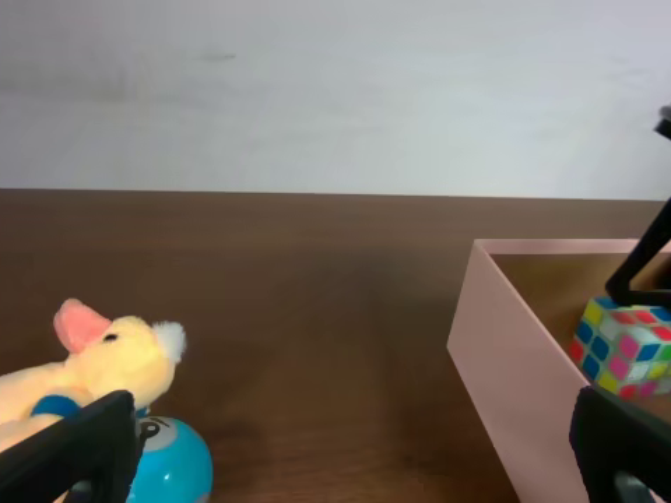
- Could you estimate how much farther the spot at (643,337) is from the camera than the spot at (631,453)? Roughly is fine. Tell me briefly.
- 238 mm more distance.
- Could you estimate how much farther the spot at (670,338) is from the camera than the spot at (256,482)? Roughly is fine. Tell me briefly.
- 46 mm more distance.
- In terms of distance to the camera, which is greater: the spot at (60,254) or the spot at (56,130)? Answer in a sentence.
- The spot at (56,130) is deeper.
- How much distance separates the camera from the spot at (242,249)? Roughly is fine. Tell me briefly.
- Looks like 494 mm.
